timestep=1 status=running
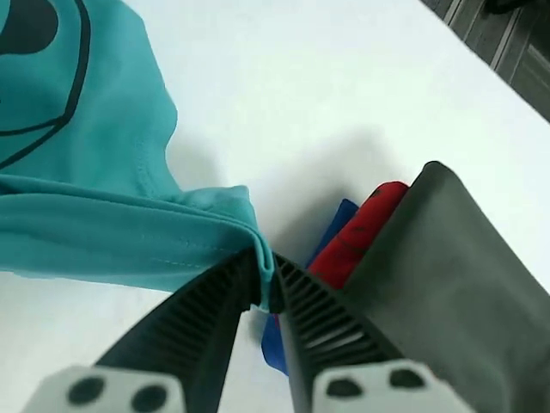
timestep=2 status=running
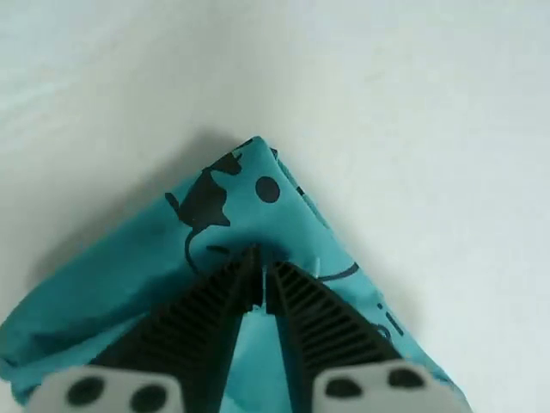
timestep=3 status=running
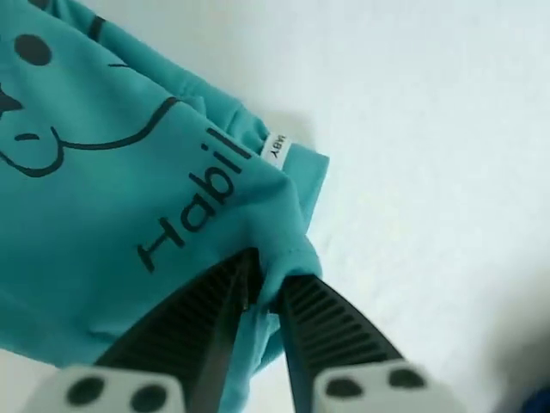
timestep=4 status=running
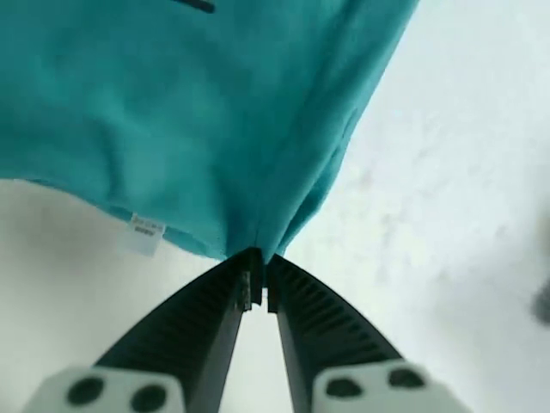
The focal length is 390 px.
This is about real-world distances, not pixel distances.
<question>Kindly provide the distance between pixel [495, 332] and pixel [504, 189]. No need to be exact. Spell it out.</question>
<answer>three inches</answer>
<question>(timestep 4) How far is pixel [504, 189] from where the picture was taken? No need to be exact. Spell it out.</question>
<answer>seven inches</answer>
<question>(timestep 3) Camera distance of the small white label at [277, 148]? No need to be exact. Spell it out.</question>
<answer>six inches</answer>
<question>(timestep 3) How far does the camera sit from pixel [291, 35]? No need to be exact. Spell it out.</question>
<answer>six inches</answer>
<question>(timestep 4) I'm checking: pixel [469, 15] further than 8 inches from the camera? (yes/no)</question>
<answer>no</answer>
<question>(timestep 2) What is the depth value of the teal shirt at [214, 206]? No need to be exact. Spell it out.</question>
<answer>six inches</answer>
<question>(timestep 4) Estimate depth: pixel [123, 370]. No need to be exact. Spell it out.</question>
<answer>three inches</answer>
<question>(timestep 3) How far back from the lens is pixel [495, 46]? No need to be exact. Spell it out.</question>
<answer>seven inches</answer>
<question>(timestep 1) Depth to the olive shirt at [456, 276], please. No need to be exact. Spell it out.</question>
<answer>eight inches</answer>
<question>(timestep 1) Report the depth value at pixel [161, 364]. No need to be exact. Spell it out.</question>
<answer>three inches</answer>
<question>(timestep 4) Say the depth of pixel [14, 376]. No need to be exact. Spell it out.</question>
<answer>nine inches</answer>
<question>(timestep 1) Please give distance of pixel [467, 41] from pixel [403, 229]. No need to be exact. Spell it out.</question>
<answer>fifty-four inches</answer>
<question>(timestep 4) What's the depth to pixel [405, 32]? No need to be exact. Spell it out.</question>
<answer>six inches</answer>
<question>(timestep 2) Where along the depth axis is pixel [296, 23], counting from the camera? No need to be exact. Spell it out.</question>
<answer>eight inches</answer>
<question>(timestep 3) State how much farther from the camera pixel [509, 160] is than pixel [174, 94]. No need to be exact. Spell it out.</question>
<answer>one inch</answer>
